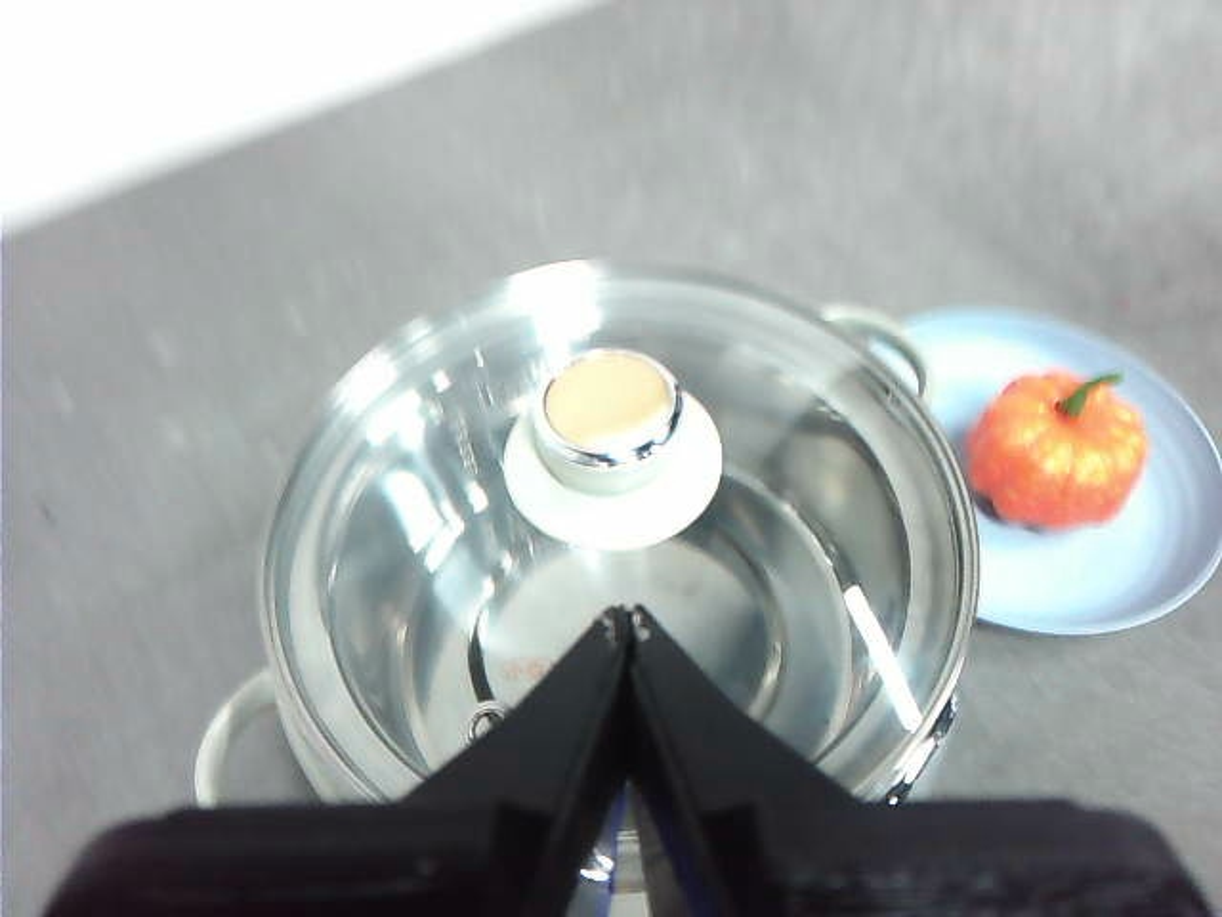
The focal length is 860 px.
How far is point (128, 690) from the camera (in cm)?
41.9
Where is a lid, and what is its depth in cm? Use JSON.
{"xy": [808, 568], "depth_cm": 36.9}
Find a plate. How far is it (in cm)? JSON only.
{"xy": [1117, 574], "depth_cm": 43.0}
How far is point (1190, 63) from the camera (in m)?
0.703
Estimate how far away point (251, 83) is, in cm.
67.3
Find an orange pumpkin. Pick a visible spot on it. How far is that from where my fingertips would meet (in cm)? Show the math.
Where the fingertips would meet: pixel (624, 634), depth ≈ 13.3 cm
Orange pumpkin: pixel (1058, 447), depth ≈ 40.9 cm
Ahead = object depth - fingertip depth = 40.9 - 13.3 = 27.6 cm
Right of the fingertips ≈ 20.3 cm
Down from the fingertips ≈ -3.2 cm
Straight-line distance = sqrt(ahead^2 + right^2 + down^2) = sqrt(27.6^2 + 20.3^2 + (-3.2)^2) = 34.4 cm
